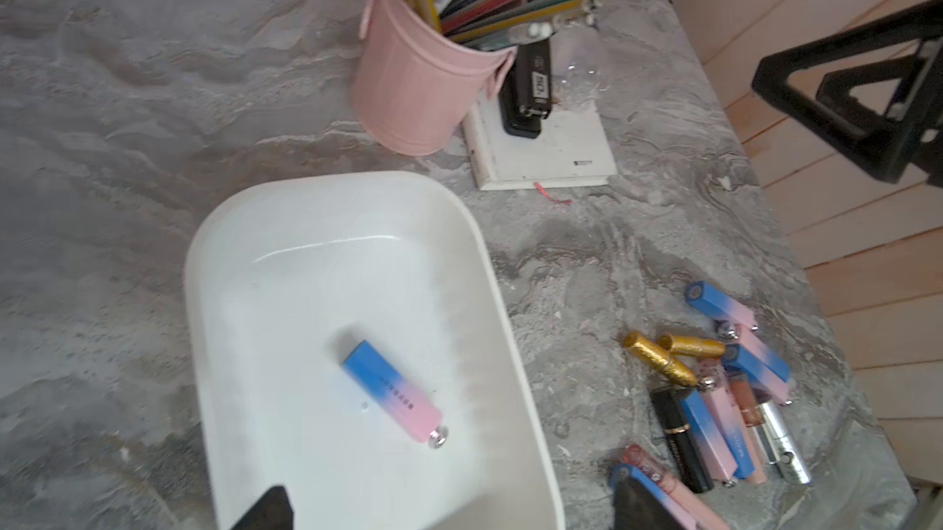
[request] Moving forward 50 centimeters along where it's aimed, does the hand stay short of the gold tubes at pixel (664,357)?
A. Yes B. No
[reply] B. No
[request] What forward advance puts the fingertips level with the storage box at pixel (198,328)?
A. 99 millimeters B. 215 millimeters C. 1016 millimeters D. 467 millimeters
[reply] A. 99 millimeters
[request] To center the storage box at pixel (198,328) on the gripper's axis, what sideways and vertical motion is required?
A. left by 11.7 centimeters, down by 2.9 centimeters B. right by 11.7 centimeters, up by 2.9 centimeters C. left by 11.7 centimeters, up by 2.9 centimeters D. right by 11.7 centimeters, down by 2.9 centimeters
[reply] A. left by 11.7 centimeters, down by 2.9 centimeters
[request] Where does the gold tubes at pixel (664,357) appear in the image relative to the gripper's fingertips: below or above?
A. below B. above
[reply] B. above
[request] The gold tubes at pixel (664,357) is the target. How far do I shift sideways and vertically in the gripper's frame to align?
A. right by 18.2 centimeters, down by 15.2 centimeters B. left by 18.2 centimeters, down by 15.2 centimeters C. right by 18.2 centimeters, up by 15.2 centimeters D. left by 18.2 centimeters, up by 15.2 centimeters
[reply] A. right by 18.2 centimeters, down by 15.2 centimeters
